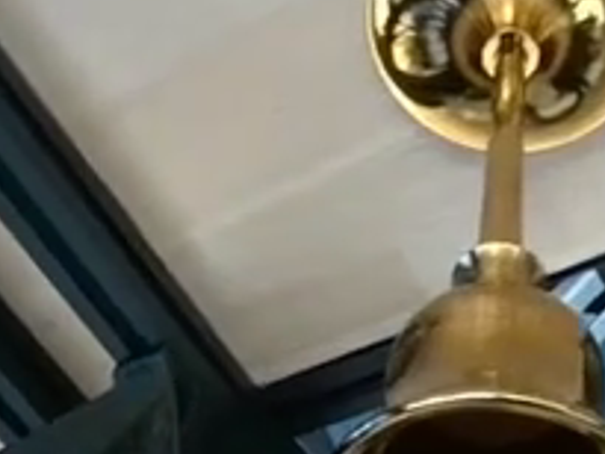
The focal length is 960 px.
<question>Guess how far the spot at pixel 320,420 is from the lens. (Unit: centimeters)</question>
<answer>28.2</answer>
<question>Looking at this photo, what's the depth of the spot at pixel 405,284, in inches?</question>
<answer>10.6</answer>
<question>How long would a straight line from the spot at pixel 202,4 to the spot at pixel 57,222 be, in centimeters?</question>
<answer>7.4</answer>
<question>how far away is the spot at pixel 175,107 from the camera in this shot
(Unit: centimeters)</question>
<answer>25.7</answer>
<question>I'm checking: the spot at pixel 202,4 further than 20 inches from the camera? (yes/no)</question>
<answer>No</answer>
